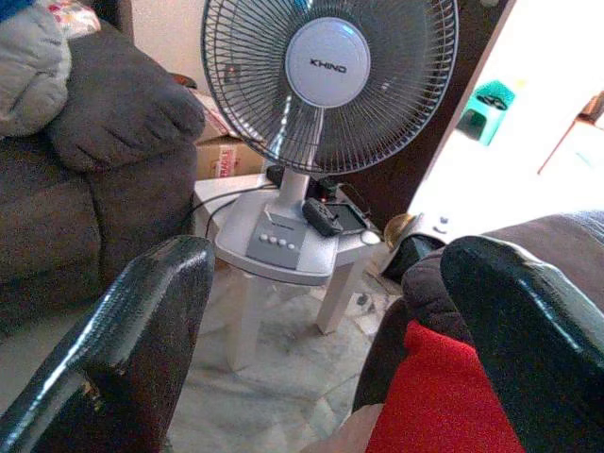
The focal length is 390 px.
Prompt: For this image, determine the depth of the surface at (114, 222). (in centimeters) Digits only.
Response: 81.5

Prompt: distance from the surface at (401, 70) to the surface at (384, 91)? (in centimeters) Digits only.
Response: 3.7

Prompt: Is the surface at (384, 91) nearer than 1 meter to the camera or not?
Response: yep

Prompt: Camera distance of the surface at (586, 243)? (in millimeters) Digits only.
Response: 681

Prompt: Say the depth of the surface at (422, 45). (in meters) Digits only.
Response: 0.533

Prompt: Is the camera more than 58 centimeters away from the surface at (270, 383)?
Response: yep

